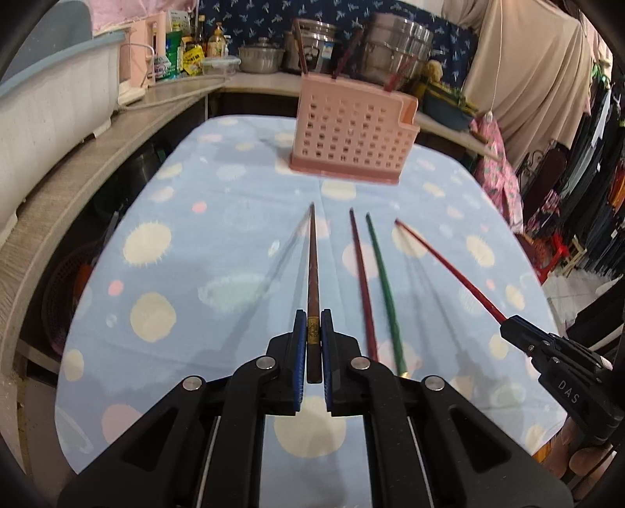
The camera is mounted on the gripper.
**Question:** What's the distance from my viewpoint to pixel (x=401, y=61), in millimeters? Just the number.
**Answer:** 641

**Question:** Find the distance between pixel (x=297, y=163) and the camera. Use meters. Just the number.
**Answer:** 0.345

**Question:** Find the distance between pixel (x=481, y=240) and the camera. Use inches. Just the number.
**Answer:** 13.1

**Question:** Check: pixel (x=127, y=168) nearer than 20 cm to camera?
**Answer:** No.

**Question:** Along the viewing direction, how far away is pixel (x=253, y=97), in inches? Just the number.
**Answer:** 24.9

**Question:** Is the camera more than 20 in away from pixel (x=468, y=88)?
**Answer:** Yes.

